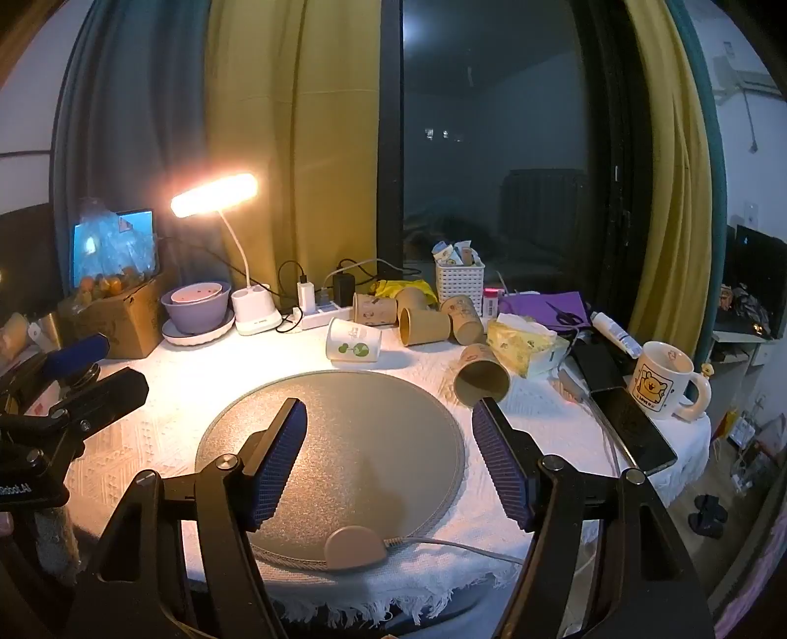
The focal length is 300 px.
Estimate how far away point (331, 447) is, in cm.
32.2
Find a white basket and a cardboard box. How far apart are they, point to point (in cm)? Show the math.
White basket: pixel (455, 280), depth ≈ 63.4 cm
Cardboard box: pixel (132, 318), depth ≈ 42.4 cm
Difference across the image ≈ 63.6 cm
Depth difference = 63.4 - 42.4 = 21.0 cm
Total distance = sqrt(difference across the image^2 + depth difference^2) = sqrt(63.6^2 + 21.0^2) = 67.0 cm
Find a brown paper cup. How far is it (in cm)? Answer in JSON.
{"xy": [482, 376], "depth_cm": 41.5}
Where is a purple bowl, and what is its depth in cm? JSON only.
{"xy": [195, 318], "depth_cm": 52.6}
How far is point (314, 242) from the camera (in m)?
0.636
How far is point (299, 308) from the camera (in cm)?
64.0
